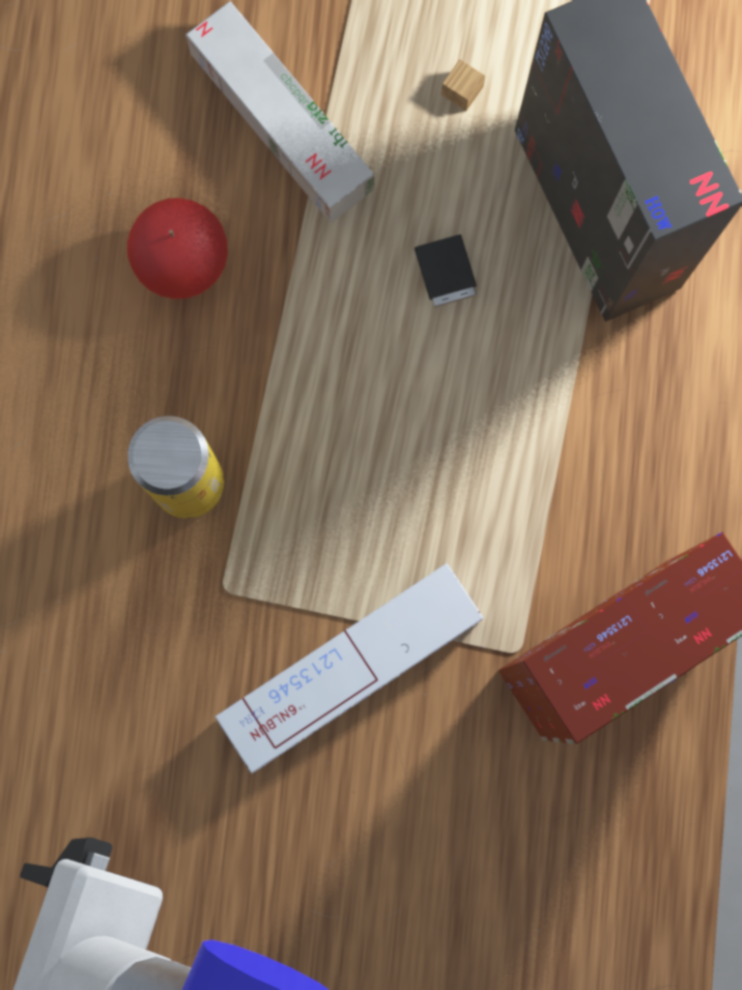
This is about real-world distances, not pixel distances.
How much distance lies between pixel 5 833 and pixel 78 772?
6.7 cm

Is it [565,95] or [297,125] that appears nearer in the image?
[565,95]

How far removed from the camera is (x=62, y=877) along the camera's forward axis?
80.2 cm

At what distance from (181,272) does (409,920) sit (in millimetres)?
488

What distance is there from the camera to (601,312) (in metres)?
1.25

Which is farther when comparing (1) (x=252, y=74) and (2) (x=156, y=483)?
(1) (x=252, y=74)

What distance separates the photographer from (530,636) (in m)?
1.22

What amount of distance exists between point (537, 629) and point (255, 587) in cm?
20.7

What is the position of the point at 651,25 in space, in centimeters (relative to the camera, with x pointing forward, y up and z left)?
(105.7, 29.4, -17.6)

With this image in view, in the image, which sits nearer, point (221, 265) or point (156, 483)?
point (156, 483)

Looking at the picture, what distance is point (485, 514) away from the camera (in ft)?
4.05

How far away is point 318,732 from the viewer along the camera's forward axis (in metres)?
1.22

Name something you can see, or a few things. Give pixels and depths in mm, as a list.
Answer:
- can (176,466): 1104 mm

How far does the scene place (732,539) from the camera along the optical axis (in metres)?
1.23

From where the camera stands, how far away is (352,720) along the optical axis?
3.989 feet

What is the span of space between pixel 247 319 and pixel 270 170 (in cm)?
11.6

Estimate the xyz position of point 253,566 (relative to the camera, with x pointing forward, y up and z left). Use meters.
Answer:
(1.227, -0.052, 0.085)

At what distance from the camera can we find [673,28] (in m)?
1.29
